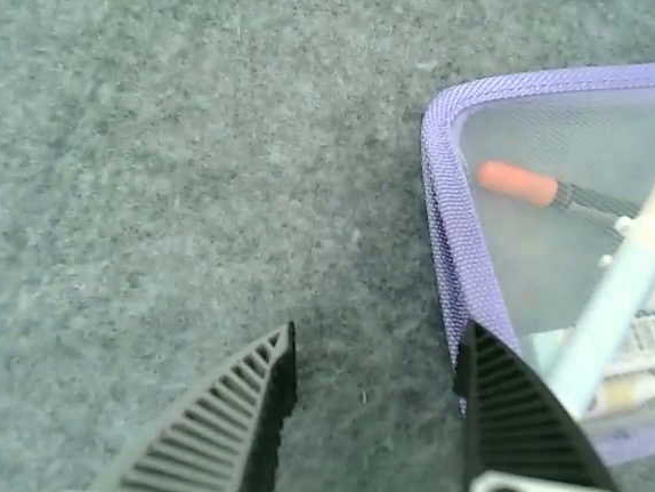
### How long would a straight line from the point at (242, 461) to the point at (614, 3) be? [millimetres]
Around 230 millimetres.

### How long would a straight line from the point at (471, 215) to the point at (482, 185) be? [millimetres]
Around 28 millimetres.

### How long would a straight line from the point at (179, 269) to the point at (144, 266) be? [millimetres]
Around 10 millimetres.

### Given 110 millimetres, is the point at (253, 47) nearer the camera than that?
no

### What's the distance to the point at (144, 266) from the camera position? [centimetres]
Depth: 14.6 centimetres.

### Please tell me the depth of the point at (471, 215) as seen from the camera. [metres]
It's 0.153 metres away.

